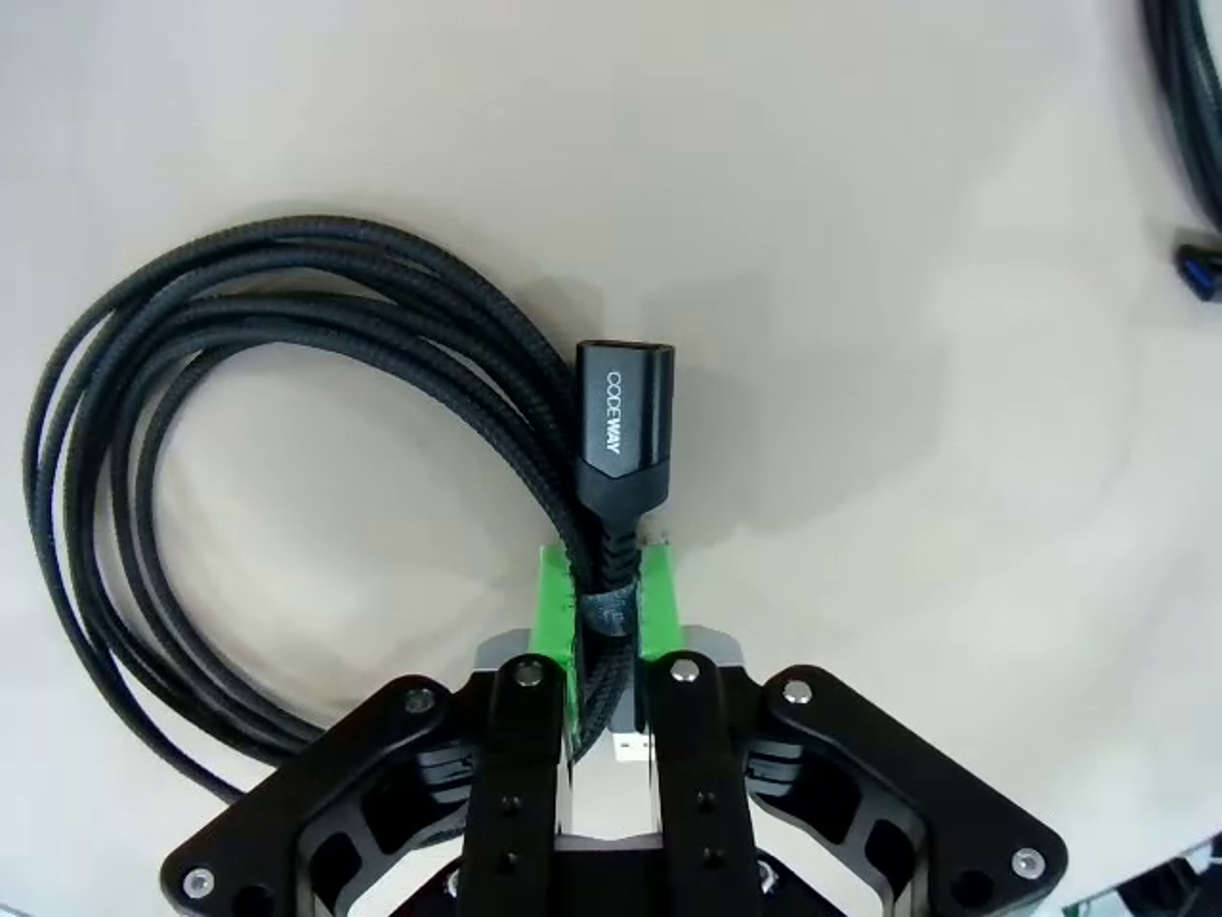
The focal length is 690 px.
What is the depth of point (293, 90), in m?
0.111
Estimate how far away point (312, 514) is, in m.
0.149
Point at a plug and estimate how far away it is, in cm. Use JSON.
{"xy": [625, 377], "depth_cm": 12.2}
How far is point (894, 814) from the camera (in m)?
0.085
